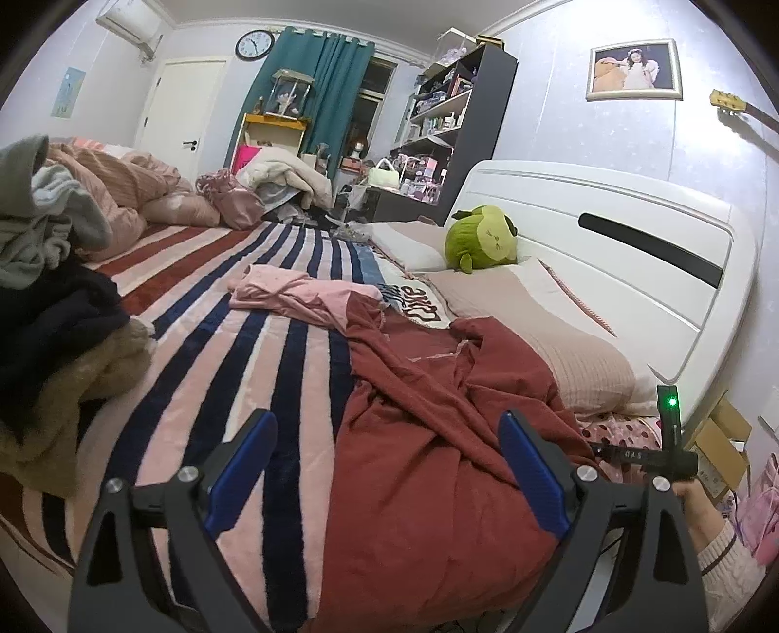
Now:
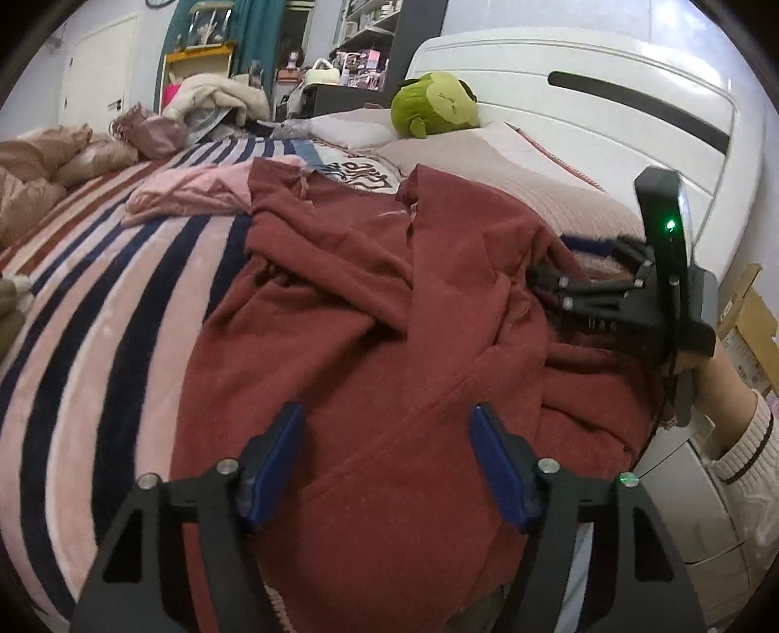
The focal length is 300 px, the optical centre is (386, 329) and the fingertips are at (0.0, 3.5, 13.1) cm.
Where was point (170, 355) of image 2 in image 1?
[313, 433]
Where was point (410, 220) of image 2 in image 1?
[456, 361]
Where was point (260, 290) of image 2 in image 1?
[371, 407]
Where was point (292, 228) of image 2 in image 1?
[384, 364]
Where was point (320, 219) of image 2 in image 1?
[401, 360]
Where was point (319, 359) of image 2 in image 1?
[407, 452]
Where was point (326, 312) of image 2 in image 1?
[409, 425]
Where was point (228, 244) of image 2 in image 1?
[331, 358]
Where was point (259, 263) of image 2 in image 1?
[368, 387]
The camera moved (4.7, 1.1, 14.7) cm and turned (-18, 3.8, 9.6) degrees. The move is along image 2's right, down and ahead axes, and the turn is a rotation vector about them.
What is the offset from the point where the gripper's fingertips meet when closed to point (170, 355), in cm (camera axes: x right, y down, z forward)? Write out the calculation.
In image 1: (313, 433)
Lens distortion: too large to triangulate
Depth by eye ≈ 14.3 cm
Right of the camera ≈ -12.8 cm
Down from the camera ≈ 1.5 cm
From the fingertips = (right, down, depth) − fingertips = (-12.8, 1.5, 14.3) − (0.0, 3.5, 13.1) = (-12.8, -2.0, 1.2) cm
Between the fingers? no
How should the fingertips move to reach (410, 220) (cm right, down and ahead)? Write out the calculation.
In image 1: (456, 361)
Lens distortion: too large to triangulate
Depth by eye ≈ 29.7 cm
Right of the camera ≈ 2.5 cm
Down from the camera ≈ -11.3 cm
From the fingertips = (right, down, depth) − fingertips = (2.5, -11.3, 29.7) − (0.0, 3.5, 13.1) = (2.5, -14.8, 16.6) cm
Between the fingers? no
